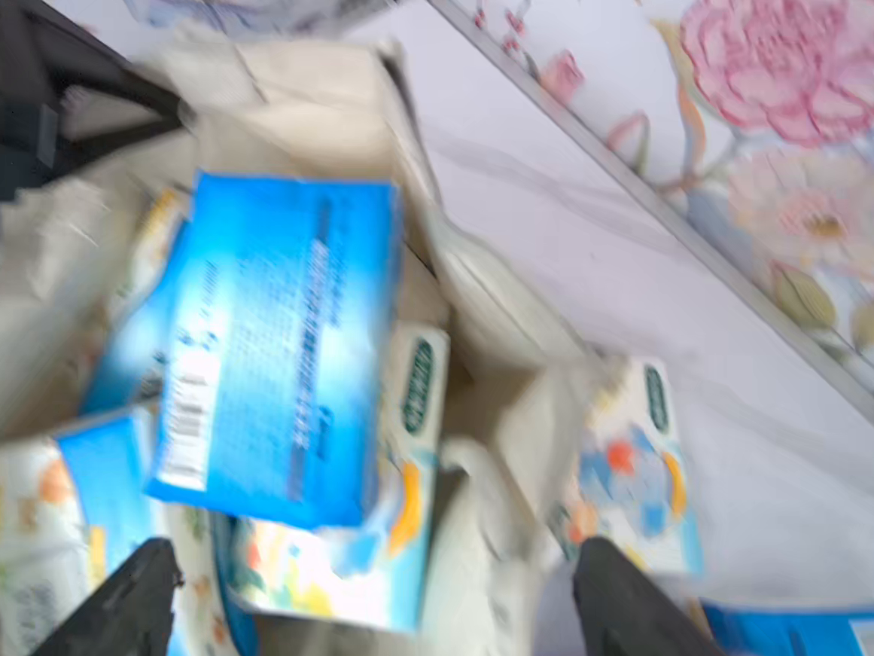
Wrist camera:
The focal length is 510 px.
Laterally, the blue pack @ (287, 277) lies away from the gripper tips by 3.8 cm to the left.
Depth-wise, along the approach, the blue pack @ (287, 277) lies in front of the fingers by 13.1 cm.
